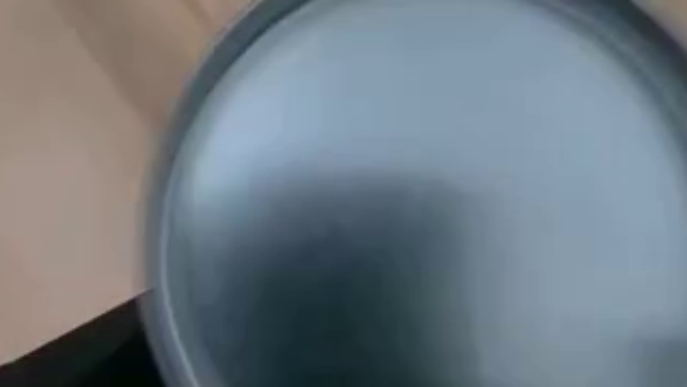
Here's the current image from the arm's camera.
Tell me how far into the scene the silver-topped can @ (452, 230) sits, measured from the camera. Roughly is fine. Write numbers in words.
eight centimetres
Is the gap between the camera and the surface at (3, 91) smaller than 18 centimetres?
no
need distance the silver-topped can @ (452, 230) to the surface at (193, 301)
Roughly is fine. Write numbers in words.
three centimetres
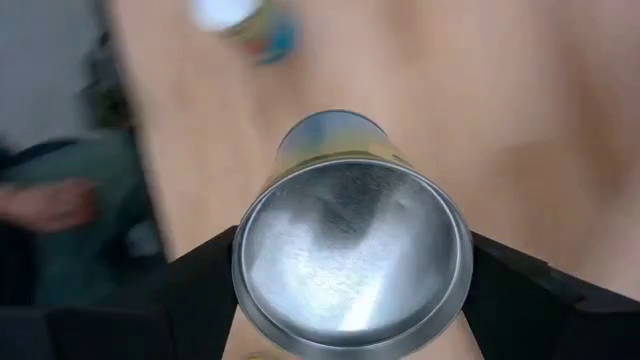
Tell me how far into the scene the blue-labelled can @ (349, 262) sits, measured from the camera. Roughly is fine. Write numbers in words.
nine centimetres
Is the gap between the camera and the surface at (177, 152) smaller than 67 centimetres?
yes
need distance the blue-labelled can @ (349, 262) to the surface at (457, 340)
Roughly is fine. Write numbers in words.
thirty-one centimetres
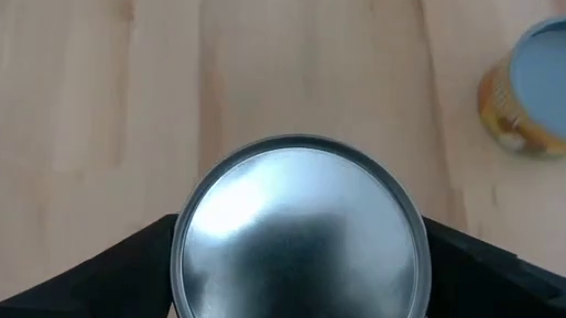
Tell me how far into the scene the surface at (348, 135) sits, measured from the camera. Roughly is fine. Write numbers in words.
twenty-one centimetres
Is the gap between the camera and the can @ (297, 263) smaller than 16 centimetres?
yes
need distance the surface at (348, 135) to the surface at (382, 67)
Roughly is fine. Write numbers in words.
five centimetres
